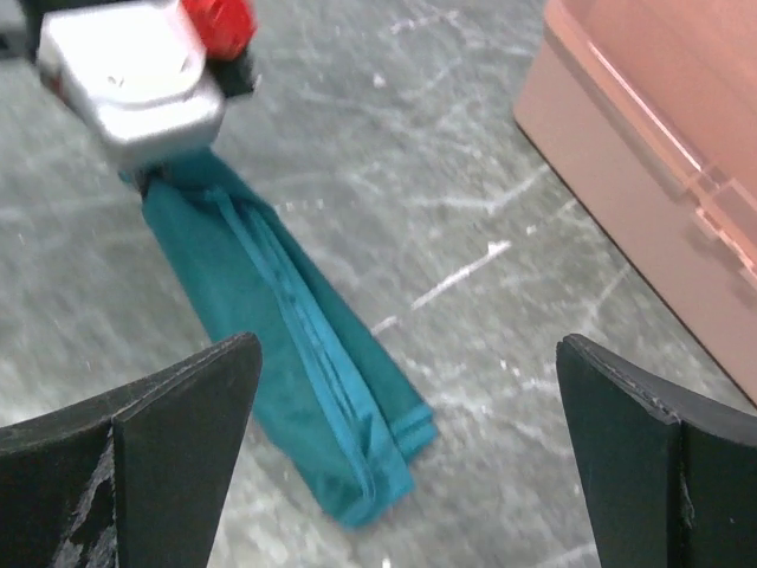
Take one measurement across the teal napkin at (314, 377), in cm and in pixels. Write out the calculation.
Physical span ≈ 23.4 cm
Endpoints: (163, 179), (404, 495)
Span in pixels = √((404 - 163)² + (495 - 179)²) = 397 px
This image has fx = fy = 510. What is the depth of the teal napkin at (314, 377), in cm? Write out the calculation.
Distance = focal length × physical span / span in pixels = 510 × 23.4 / 397 = 30.1 cm
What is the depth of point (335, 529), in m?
0.287
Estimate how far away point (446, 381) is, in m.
0.341
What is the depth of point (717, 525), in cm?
6.8
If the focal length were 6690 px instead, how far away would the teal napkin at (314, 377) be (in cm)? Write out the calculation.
Distance = focal length × physical span / span in pixels = 6690 × 23.4 / 397 = 394.3 cm
